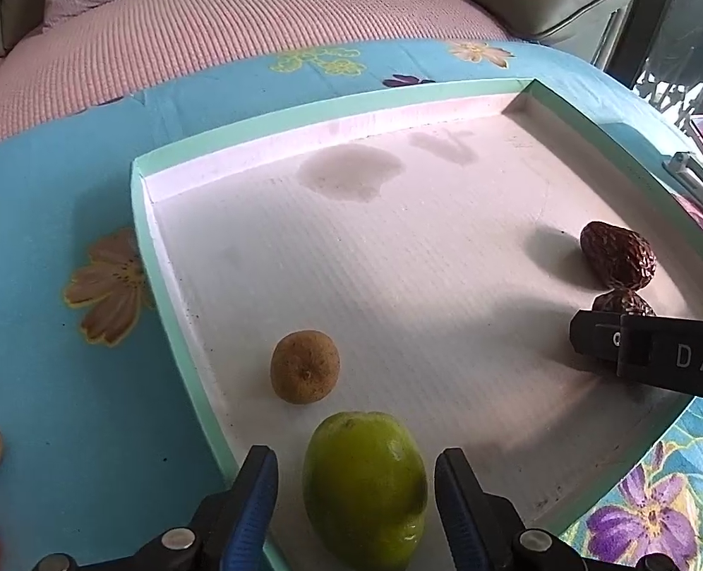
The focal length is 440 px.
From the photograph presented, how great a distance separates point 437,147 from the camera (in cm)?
26.4

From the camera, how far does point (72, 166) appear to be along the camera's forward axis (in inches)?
9.53

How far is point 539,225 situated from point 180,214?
0.640ft

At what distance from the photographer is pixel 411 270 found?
0.654ft

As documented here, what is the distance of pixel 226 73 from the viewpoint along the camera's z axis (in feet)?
1.040

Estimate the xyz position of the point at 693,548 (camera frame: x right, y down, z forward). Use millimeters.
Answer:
(156, 111, 121)

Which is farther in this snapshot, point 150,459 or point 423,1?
point 423,1

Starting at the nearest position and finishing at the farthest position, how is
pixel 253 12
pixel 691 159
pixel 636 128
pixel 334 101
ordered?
pixel 334 101 < pixel 691 159 < pixel 636 128 < pixel 253 12

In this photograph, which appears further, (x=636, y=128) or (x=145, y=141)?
(x=636, y=128)

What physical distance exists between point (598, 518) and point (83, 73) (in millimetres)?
530

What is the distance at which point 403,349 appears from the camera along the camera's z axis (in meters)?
0.174

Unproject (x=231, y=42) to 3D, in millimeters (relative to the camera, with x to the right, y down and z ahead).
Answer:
(-120, -251, 381)

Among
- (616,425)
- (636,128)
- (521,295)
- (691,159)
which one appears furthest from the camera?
(636,128)

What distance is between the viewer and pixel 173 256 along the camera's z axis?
0.195m

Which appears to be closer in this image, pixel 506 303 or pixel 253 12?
pixel 506 303

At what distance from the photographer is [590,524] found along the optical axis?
134 mm

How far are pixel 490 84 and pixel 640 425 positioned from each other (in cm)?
24.2

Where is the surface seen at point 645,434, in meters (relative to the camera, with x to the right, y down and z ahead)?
(0.130, 0.061, 0.150)

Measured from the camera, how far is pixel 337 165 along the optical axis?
243mm

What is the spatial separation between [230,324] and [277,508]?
78 millimetres

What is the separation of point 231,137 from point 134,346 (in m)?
0.119

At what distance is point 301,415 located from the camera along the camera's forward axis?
154 mm

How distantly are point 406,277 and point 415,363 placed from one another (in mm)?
44
